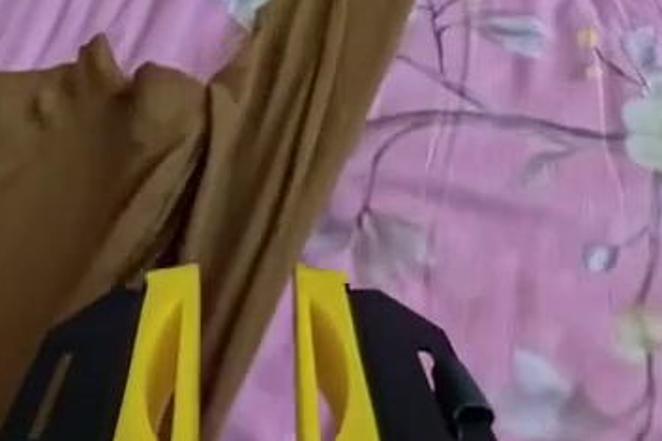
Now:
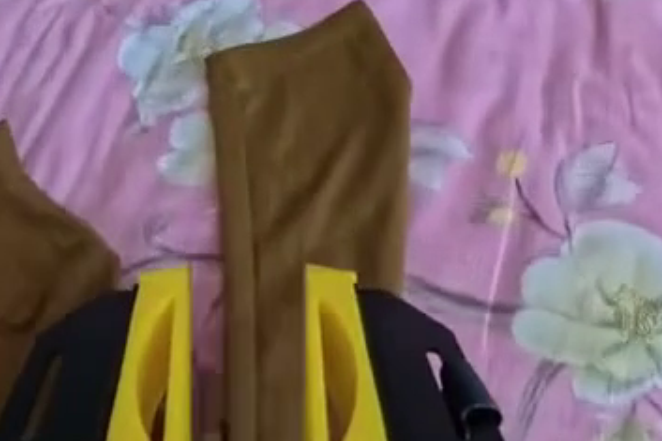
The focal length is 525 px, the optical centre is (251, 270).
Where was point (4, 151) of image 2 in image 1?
[105, 62]
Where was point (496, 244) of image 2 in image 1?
[595, 92]
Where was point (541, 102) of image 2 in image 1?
[590, 0]
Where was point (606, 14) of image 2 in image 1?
out of view
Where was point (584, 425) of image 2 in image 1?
out of view
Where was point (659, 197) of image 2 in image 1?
out of view
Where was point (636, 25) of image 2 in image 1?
out of view
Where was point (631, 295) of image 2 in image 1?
out of view
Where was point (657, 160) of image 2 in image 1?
out of view
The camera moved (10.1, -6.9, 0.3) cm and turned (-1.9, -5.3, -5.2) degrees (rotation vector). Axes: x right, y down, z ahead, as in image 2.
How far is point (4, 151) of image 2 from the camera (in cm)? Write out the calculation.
Same point in image 1: (105, 62)
Lens distortion: too large to triangulate
Depth by eye: about 30.1 cm
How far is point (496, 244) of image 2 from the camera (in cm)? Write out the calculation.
Same point in image 1: (595, 92)
Lens distortion: too large to triangulate
Depth by eye: about 20.1 cm
